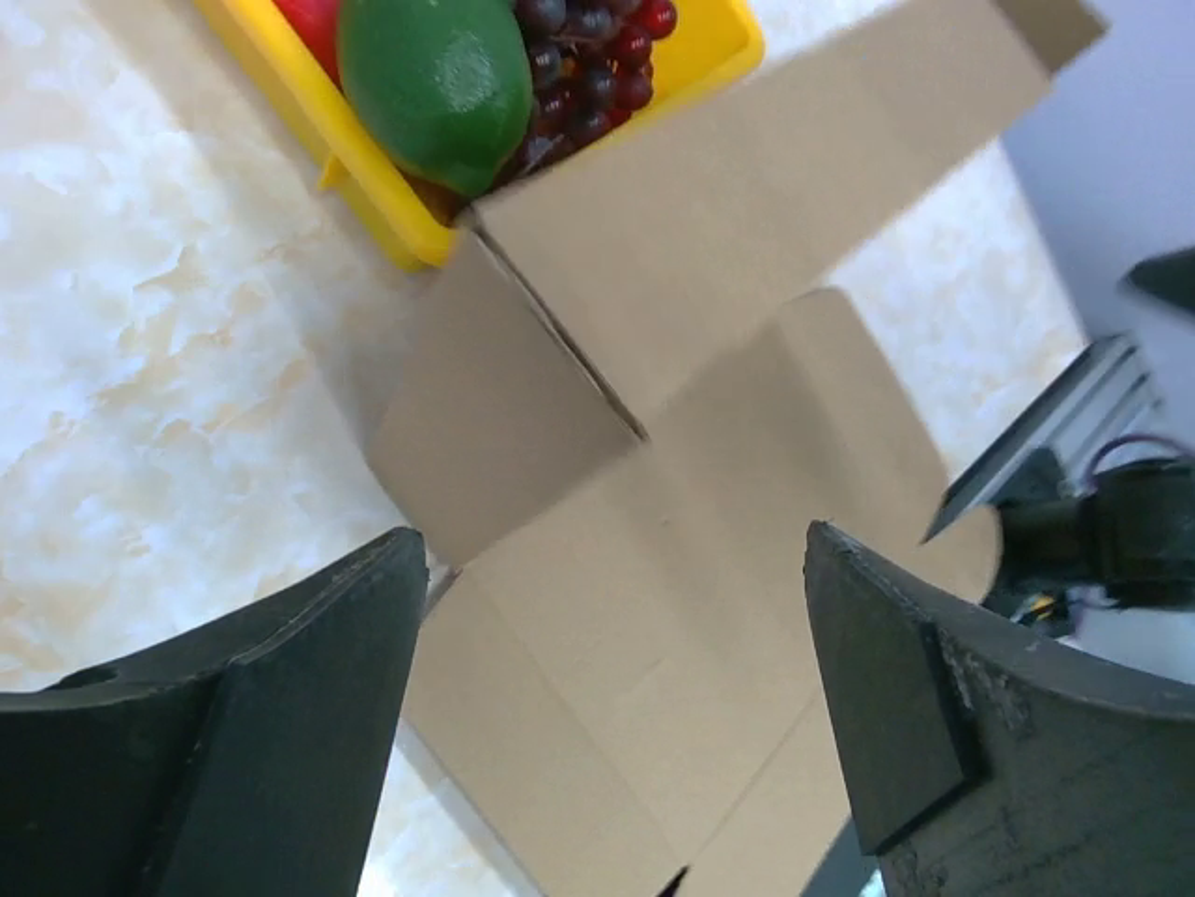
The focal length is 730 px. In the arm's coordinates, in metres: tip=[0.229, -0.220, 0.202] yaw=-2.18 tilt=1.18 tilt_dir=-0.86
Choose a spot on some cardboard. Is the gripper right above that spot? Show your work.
Cardboard: pixel (654, 251)
Spot straight below the gripper: (385, 586)
Gap right in the picture: about 0.020 m
Gap up in the picture: about 0.078 m
Picture right, in the arm's axes = (cos(yaw), sin(yaw)) = (cos(-2.18), sin(-2.18)) = (-0.572, -0.820)
Picture up, in the arm's axes = (-sin(yaw), cos(yaw)) = (0.820, -0.572)
Move = gap right * picture right + gap up * picture up = 0.020 * (-0.572, -0.820) + 0.078 * (0.820, -0.572) = (0.053, -0.061) m
Target = tip + move = (0.229, -0.220) + (0.053, -0.061) = (0.282, -0.281) m
Length of the move = sqrt(0.053^2 + (-0.061)^2) = 0.081 m
Lined up (within 0.02 m)? 0.081 >= 0.02, so no
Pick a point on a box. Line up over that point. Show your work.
Box: pixel (624, 425)
Spot straight below the gripper: (385, 586)
Gap right in the picture: about 0.013 m
Gap up in the picture: about 0.031 m
Picture right, in the arm's axes = (cos(yaw), sin(yaw)) = (cos(-2.18), sin(-2.18)) = (-0.572, -0.820)
Picture up, in the arm's axes = (-sin(yaw), cos(yaw)) = (0.820, -0.572)
Move = gap right * picture right + gap up * picture up = 0.013 * (-0.572, -0.820) + 0.031 * (0.820, -0.572) = (0.018, -0.028) m
Target = tip + move = (0.229, -0.220) + (0.018, -0.028) = (0.247, -0.248) m
Length of the move = sqrt(0.018^2 + (-0.028)^2) = 0.033 m
Already lined up (within 0.02 m)? 0.033 >= 0.02, so no
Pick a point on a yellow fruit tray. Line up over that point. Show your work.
Yellow fruit tray: pixel (716, 45)
Spot straight below the gripper: (385, 586)
Gap right in the picture: about 0.145 m
Gap up in the picture: about 0.297 m
Picture right, in the arm's axes = (cos(yaw), sin(yaw)) = (cos(-2.18), sin(-2.18)) = (-0.572, -0.820)
Picture up, in the arm's axes = (-sin(yaw), cos(yaw)) = (0.820, -0.572)
Move = gap right * picture right + gap up * picture up = 0.145 * (-0.572, -0.820) + 0.297 * (0.820, -0.572) = (0.161, -0.289) m
Target = tip + move = (0.229, -0.220) + (0.161, -0.289) = (0.390, -0.509) m
Length of the move = sqrt(0.161^2 + (-0.289)^2) = 0.331 m
Already lined up (within 0.02 m)? 0.331 >= 0.02, so no
